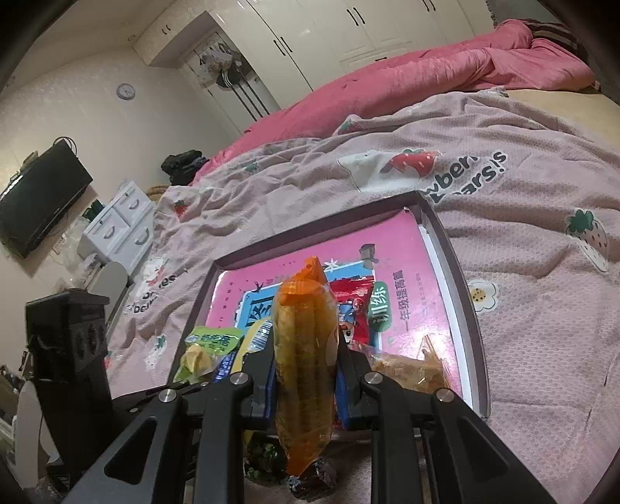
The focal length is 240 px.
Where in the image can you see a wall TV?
(39, 202)

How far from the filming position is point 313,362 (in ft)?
0.28

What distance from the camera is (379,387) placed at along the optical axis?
72 millimetres

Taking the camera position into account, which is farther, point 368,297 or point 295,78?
point 295,78

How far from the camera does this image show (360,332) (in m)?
0.16

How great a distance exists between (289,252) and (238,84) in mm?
3248

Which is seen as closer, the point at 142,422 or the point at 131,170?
the point at 142,422

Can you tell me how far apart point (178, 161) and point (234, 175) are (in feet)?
5.59

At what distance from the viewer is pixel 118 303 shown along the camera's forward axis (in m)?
0.99

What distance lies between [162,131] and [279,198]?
7.915ft

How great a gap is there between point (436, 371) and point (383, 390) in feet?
0.22

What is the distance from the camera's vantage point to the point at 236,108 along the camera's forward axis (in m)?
2.59

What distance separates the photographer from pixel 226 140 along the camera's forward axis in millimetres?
2760

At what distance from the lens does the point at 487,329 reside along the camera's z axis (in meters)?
0.14

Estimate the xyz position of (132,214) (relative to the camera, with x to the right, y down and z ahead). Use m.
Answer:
(-1.127, -0.368, 1.199)

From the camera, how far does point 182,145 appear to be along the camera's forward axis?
2.07 m

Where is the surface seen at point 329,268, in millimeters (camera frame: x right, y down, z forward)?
(25, -3, 257)
